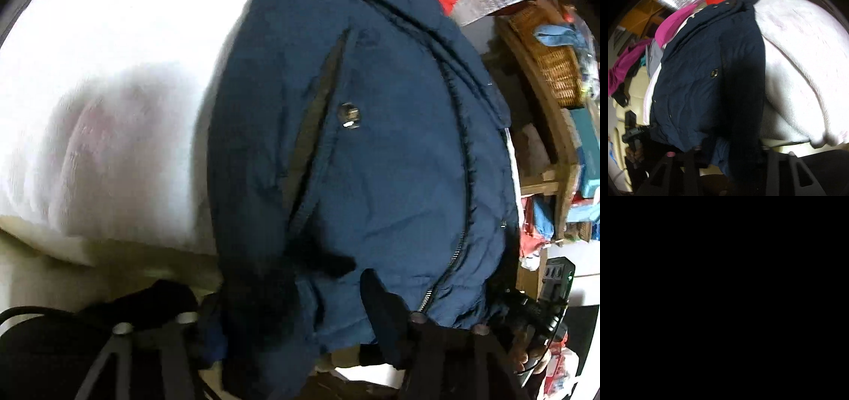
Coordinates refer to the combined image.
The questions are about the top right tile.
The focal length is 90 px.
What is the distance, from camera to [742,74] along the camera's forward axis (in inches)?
4.45

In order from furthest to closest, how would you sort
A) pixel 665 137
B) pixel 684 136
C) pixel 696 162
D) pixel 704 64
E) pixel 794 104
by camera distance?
1. pixel 665 137
2. pixel 684 136
3. pixel 704 64
4. pixel 794 104
5. pixel 696 162

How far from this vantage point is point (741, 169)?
73 millimetres

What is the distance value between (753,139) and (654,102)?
348 millimetres

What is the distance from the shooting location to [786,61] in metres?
0.098

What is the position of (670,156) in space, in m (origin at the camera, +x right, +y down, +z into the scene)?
(-0.053, 0.045, 0.061)

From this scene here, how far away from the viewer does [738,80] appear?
11.4cm

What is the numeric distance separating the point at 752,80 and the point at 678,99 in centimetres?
14.3

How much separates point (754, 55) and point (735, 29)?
7.8 centimetres

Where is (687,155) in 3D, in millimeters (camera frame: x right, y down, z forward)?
(-36, 42, 66)

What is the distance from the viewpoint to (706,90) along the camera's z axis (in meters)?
0.129

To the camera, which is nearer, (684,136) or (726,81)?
(726,81)

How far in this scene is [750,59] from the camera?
0.359 feet

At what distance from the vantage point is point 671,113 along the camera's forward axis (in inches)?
7.12

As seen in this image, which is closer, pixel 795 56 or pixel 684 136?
pixel 795 56

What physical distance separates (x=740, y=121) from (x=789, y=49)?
0.123 m

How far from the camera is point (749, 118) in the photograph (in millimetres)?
99
